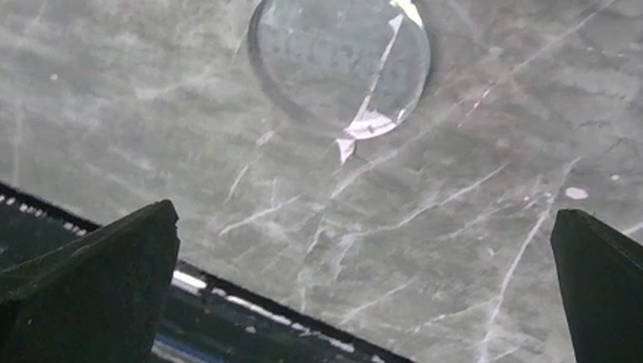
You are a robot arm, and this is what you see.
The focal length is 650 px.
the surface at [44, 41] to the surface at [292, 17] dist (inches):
4.4
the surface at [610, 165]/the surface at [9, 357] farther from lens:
surface at [610, 165]
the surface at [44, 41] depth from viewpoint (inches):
10.5
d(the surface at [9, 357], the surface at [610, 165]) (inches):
7.7
